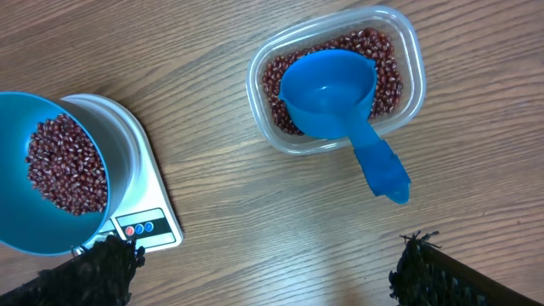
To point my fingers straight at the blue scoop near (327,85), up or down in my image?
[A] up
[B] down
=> A
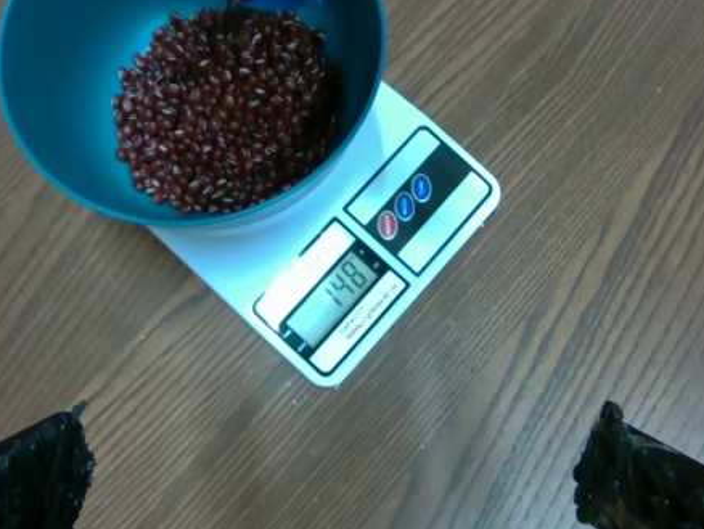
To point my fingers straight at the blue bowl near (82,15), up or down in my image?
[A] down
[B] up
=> B
